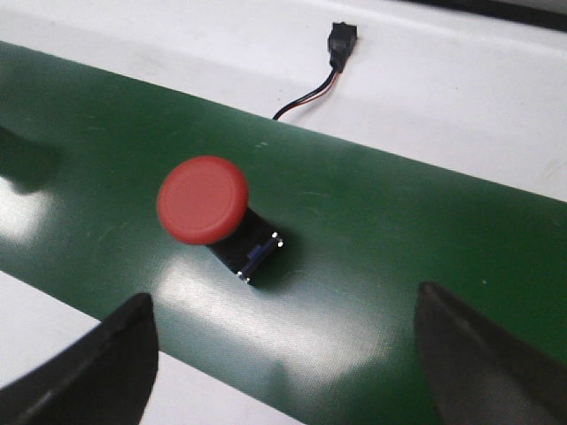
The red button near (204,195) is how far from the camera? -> Approximately 6.3 inches
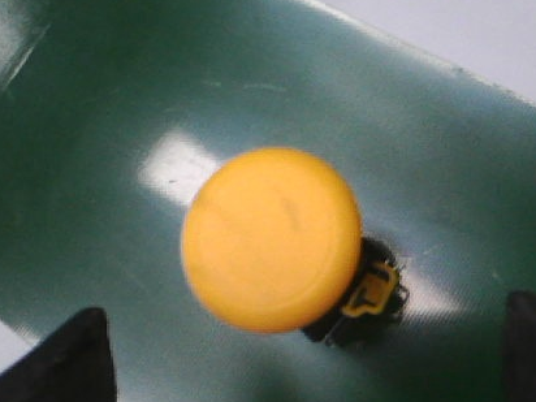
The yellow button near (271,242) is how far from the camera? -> Approximately 5.1 inches
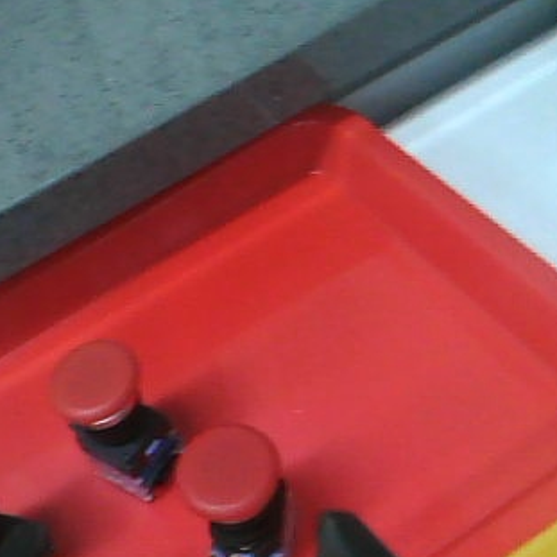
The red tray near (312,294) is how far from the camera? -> Approximately 17.5 inches
